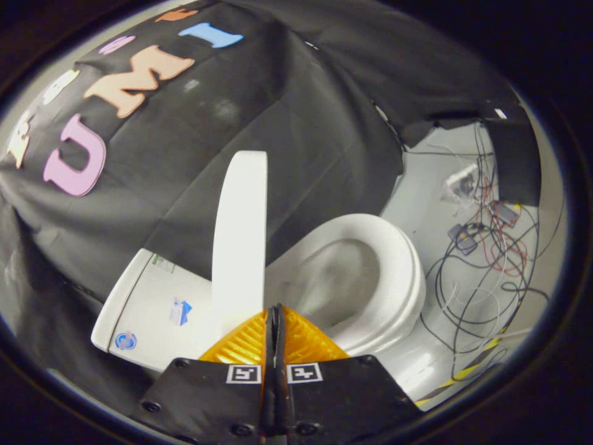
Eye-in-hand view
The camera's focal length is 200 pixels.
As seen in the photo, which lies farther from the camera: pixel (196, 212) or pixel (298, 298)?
Pixel (196, 212), it's more distant.
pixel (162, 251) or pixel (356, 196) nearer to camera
Pixel (162, 251) is nearer.
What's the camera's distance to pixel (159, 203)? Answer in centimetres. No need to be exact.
57 centimeters from the camera.
